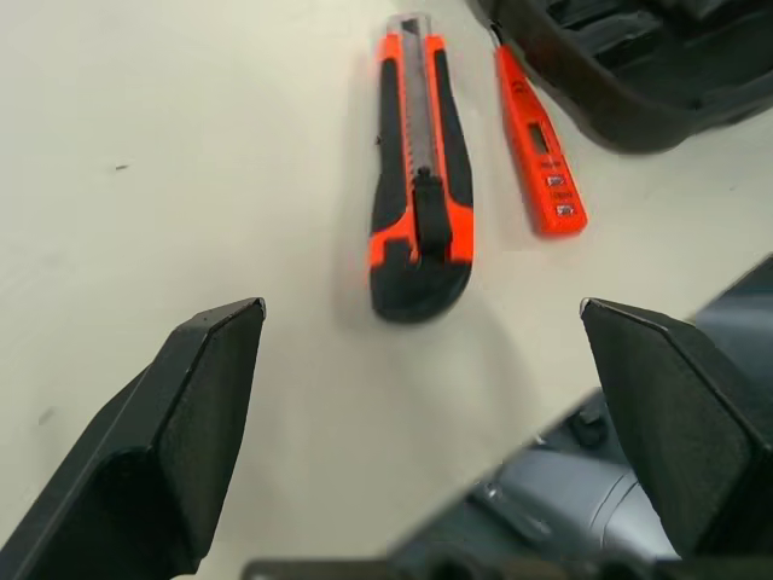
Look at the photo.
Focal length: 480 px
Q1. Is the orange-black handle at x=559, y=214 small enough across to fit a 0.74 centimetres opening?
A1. no

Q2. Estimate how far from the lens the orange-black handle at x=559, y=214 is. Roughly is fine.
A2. 18 centimetres

